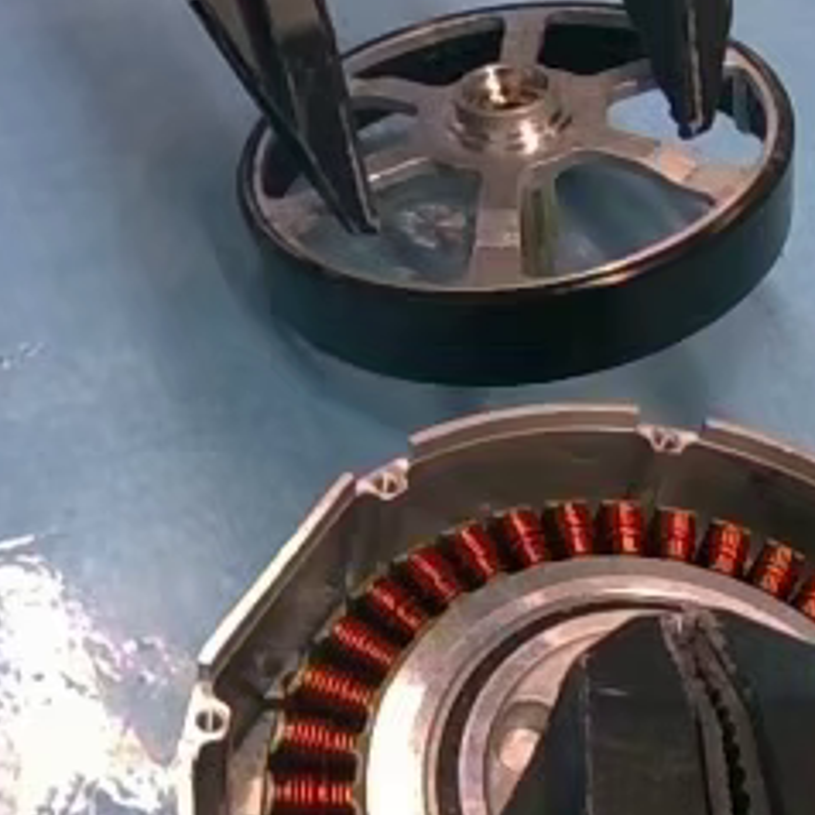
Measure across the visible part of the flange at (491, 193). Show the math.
Physical span ≈ 8.5 cm
Endpoints: (241, 193), (789, 193)
Span in the image = 789 - 241 = 548 px
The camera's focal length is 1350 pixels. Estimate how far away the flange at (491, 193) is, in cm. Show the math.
Depth = focal length × physical span / span in the image = 1350 × 8.5 / 548 = 20.9 cm
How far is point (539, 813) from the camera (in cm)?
7.6
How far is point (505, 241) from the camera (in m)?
0.206
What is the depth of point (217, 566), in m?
0.187
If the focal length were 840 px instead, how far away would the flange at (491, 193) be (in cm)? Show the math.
Depth = focal length × physical span / span in the image = 840 × 8.5 / 548 = 13.0 cm
